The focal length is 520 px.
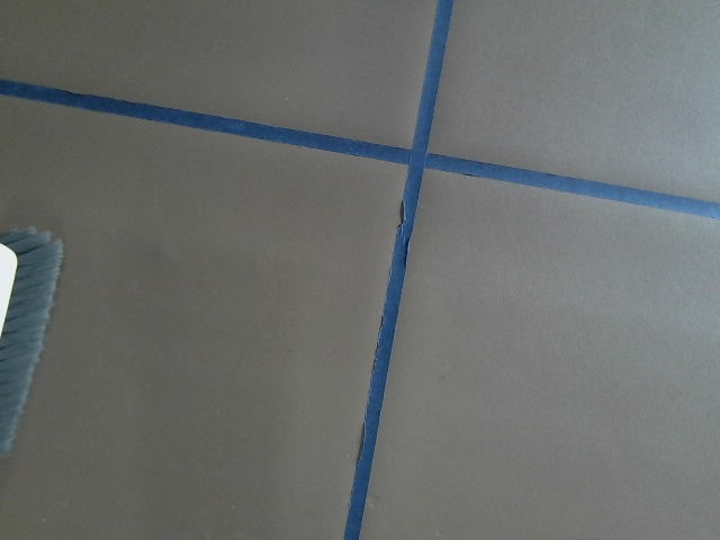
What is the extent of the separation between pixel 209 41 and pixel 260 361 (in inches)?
8.47

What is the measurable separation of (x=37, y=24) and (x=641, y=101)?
40.5cm

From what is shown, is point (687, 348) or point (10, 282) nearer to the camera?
point (10, 282)

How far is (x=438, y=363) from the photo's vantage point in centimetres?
35.1

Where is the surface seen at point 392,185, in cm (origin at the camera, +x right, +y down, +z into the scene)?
(2.1, -5.6, 34.7)

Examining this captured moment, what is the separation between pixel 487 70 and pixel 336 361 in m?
0.220

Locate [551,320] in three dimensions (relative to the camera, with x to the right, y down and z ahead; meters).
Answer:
(0.130, 0.035, 0.352)

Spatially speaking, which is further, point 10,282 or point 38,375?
point 38,375

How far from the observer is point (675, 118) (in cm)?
35.1

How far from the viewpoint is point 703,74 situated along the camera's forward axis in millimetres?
350

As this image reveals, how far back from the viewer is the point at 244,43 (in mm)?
343

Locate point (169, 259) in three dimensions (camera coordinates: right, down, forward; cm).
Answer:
(-12.7, -0.6, 34.5)

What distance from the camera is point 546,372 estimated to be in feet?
1.157

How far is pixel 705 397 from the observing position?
1.167ft

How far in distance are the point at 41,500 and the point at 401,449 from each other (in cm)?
24.3

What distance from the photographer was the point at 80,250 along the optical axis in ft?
1.125

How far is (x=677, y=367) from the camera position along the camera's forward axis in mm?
355

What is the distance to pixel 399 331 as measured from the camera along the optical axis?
35.0cm

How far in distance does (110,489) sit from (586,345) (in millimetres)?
335

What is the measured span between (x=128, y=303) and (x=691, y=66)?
16.16 inches
